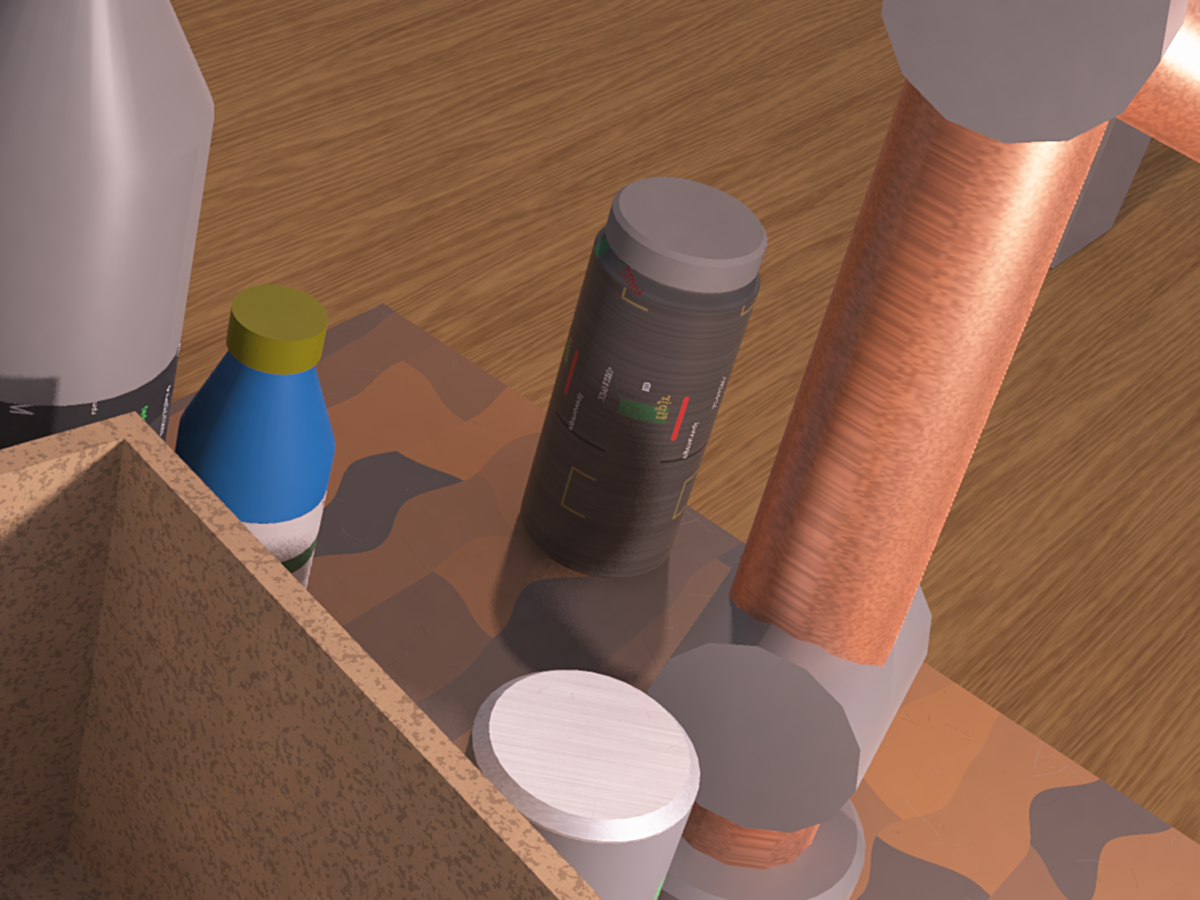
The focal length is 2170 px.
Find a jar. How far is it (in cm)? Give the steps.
Location: (642, 375)
Edge pixels: (575, 570), (703, 184)
Apparent size = √((703 − 575)² + (570 − 184)²) = 407 px
True size ≈ 16.0 cm
Distance = focal length × true size ÷ apparent size = 2170 × 16.0 ÷ 407 = 85.3 cm
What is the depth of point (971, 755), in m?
0.83
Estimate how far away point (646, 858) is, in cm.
60.0
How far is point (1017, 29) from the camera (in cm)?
52.2
